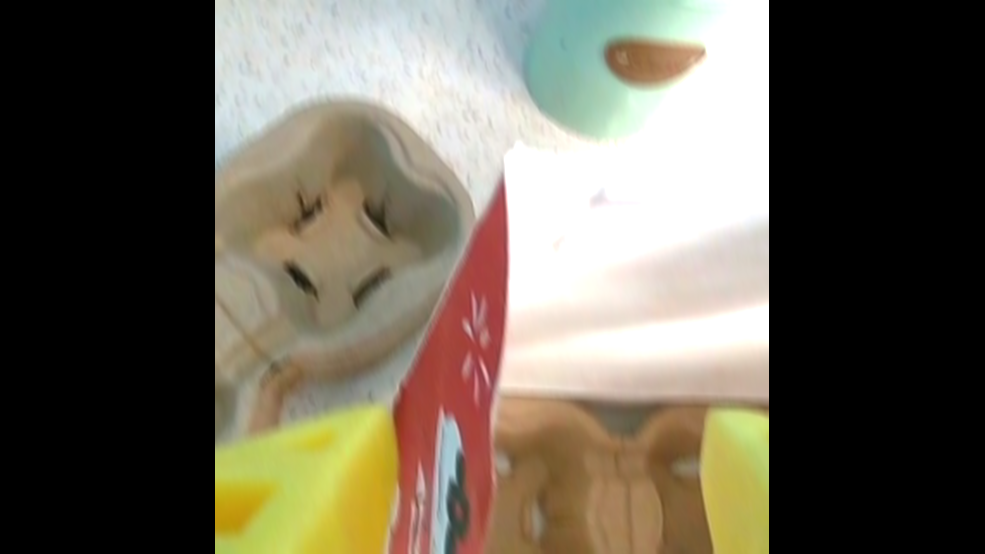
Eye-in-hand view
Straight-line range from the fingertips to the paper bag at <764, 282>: 4.0 inches.
